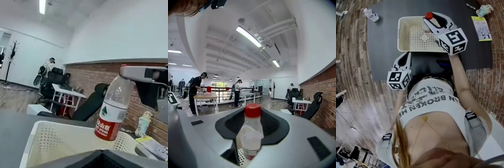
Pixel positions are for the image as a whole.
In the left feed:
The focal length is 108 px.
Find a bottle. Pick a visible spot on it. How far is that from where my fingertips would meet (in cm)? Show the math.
Where the fingertips would meet: at (107, 147), depth: about 11.0 cm
Bottle: at (113, 106), depth: about 24.8 cm
Ahead = object depth - fingertip depth = 24.8 - 11.0 = 13.8 cm
Right of the fingertips: about 2.3 cm
Down from the fingertips: about -3.2 cm
Straight-line distance = sqrt(ahead^2 + right^2 + down^2) = sqrt(13.8^2 + 2.3^2 + (-3.2)^2) = 14.4 cm
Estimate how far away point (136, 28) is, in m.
1.095
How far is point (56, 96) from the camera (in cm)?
244.2
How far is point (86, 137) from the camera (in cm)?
39.0
